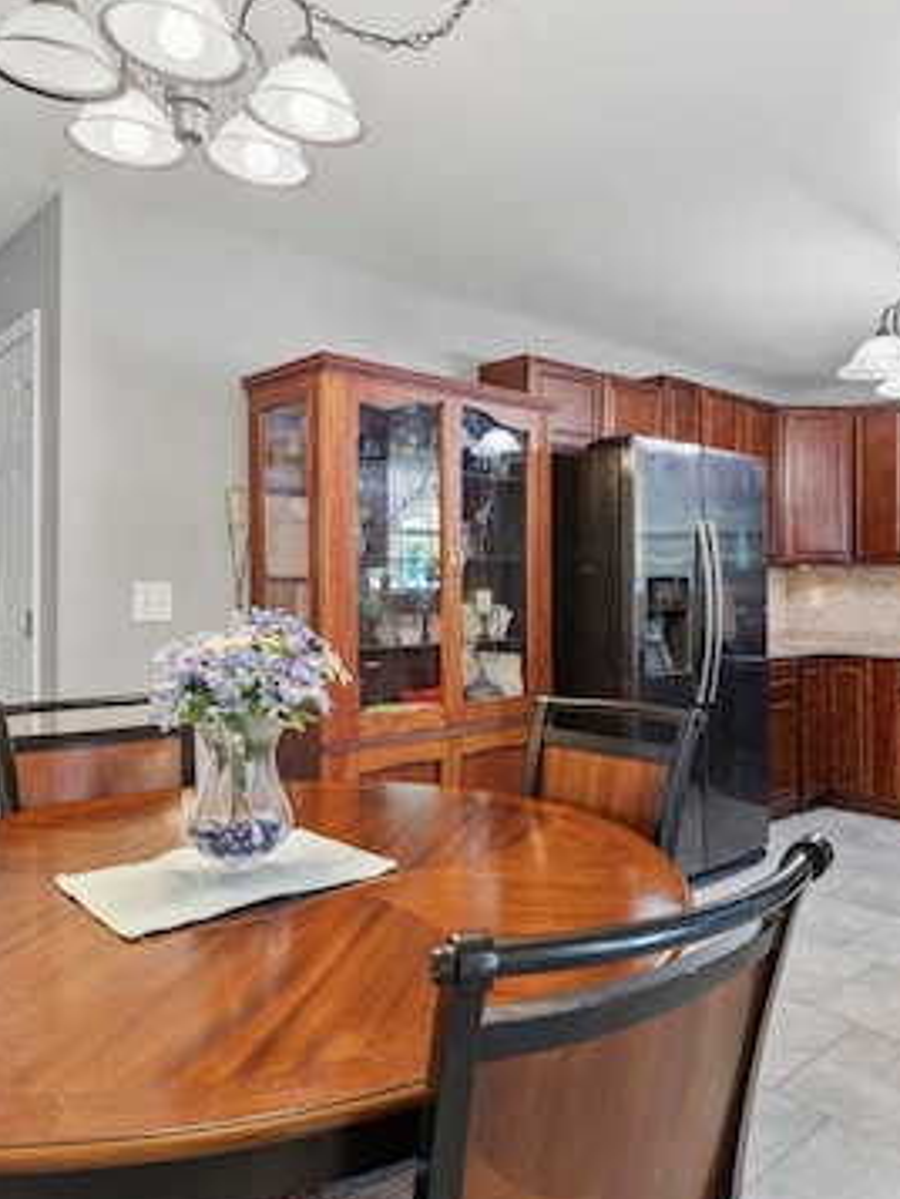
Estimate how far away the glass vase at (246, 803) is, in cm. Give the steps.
Endpoints: (238, 728), (238, 866)
Real size ~ 20.7 cm
Apparent size = 866 - 728 = 138 px
Focal length ~ 950 px
Depth = focal length * real size / apparent size = 950 * 20.7 / 138 = 142.5 cm
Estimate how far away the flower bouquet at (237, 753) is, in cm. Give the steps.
Endpoints: (250, 609), (250, 864)
Real size ~ 38.3 cm
Apparent size = 864 - 609 = 255 px
Depth = focal length * real size / apparent size = 950 * 38.3 / 255 = 142.7 cm
